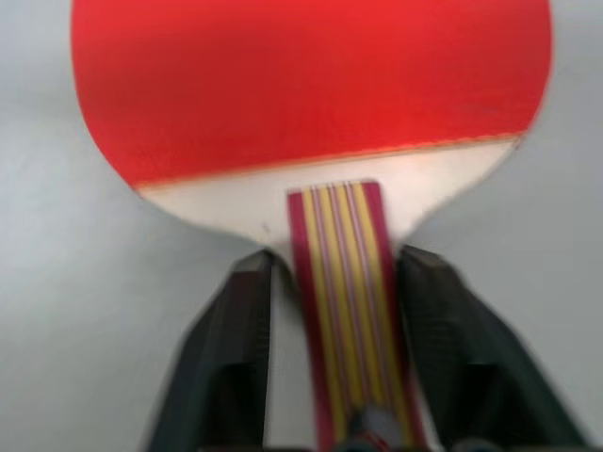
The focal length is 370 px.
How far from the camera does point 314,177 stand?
0.097m

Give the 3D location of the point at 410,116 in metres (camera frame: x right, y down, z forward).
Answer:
(0.031, -0.029, 0.099)

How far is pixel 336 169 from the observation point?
9.7cm

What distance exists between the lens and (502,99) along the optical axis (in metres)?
0.100

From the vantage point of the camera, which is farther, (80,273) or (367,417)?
(80,273)

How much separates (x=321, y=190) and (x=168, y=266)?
0.051 meters

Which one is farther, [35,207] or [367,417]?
[35,207]

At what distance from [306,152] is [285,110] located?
0.042 ft

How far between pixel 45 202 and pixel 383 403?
0.110 m

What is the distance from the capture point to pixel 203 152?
9.8 centimetres

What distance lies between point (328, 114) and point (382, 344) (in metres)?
0.059

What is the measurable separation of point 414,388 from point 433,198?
0.153ft

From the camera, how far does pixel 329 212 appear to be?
0.092m

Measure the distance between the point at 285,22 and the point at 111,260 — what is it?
0.275 feet

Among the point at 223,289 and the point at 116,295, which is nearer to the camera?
the point at 223,289

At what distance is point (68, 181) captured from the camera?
11.2 centimetres

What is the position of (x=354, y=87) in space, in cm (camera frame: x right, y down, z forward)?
(1.6, -3.7, 10.0)

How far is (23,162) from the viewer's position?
0.372 feet

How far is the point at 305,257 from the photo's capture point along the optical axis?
8.8 centimetres

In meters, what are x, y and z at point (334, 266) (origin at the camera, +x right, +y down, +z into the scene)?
(0.009, 0.010, 0.087)

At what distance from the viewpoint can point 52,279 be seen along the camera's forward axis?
0.355 feet
